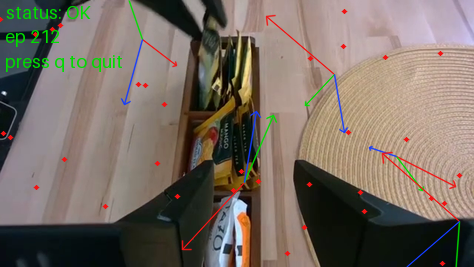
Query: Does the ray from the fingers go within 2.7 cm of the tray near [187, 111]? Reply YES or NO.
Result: NO
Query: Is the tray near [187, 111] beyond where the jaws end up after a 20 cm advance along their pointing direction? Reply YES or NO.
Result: NO
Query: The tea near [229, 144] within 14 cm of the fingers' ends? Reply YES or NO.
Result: YES
